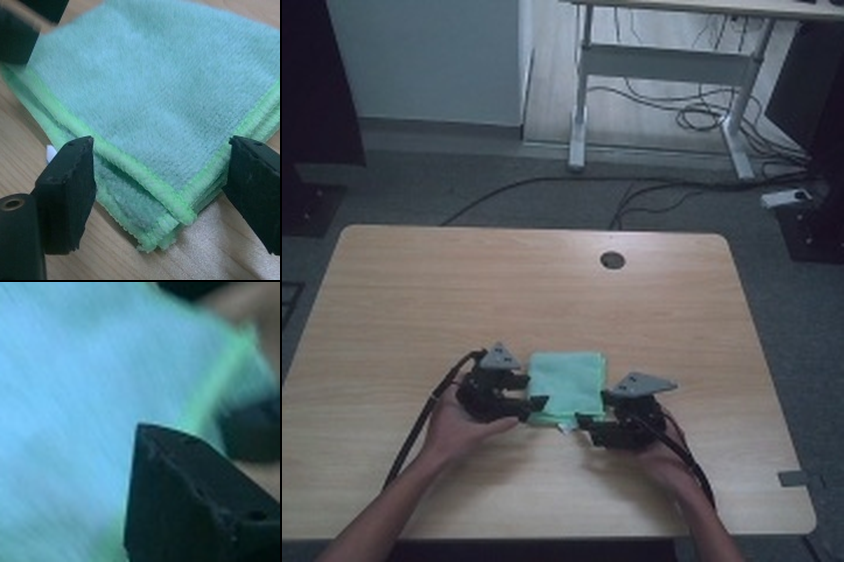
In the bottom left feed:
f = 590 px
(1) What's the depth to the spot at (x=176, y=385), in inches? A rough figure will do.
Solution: Depth: 7in.
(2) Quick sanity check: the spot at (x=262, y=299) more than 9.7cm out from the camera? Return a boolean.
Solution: true
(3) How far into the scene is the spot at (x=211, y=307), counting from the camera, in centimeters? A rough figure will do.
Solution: I'd say 22cm.
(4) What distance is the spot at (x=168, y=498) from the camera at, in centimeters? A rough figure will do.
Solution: I'd say 9cm.
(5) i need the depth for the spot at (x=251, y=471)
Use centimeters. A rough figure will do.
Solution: Its depth is about 19cm.
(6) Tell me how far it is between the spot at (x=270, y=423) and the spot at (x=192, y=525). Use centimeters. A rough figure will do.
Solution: Best guess: 7cm.
